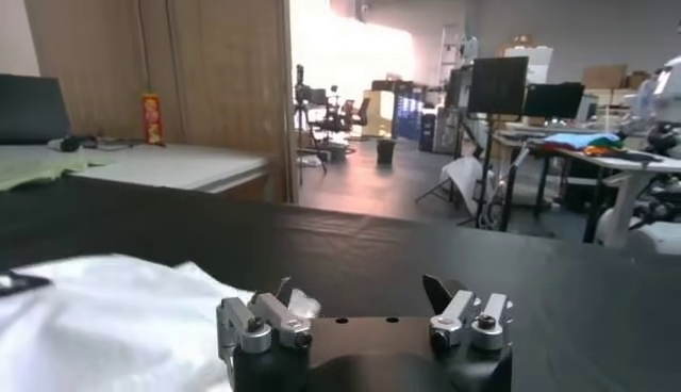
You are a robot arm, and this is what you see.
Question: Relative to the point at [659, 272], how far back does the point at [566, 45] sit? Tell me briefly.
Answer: My estimate is 17.9 feet.

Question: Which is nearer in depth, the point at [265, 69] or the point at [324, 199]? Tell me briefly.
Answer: Going with the point at [265, 69].

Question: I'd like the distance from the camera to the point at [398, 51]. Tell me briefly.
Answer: About 21.4 feet.

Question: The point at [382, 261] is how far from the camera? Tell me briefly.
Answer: Approximately 1.7 feet.

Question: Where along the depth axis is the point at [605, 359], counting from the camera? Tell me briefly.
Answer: Its depth is about 1.1 feet.

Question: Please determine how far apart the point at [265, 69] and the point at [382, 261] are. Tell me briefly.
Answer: Around 4.0 feet.

